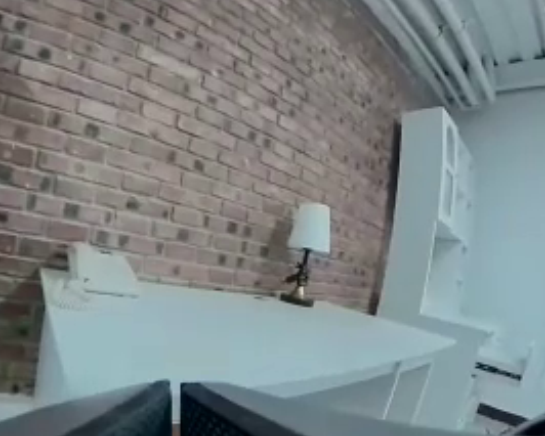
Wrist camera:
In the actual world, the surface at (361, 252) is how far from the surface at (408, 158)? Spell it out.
sixty-two centimetres

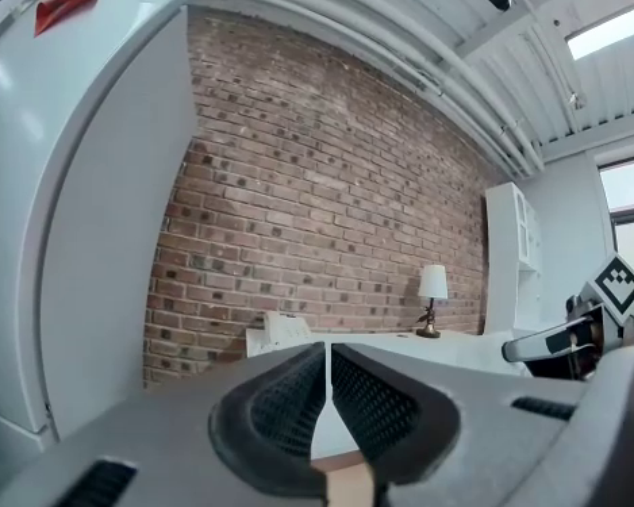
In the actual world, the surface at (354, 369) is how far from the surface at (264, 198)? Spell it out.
eighty-one centimetres

